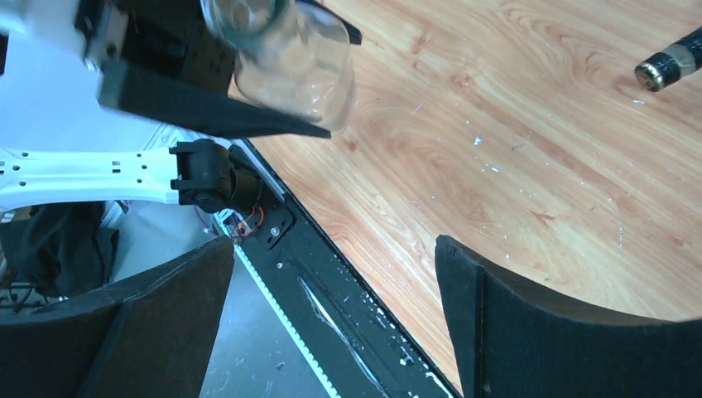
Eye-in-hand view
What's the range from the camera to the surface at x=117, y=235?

74.8 centimeters

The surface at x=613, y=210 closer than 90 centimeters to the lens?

yes

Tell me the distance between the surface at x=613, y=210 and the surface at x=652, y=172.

5.0 centimeters

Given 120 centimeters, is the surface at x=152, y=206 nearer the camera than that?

yes

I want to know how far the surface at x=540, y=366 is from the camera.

6.7 centimeters

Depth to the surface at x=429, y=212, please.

44.6 centimeters

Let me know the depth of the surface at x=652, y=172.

34.7 centimeters

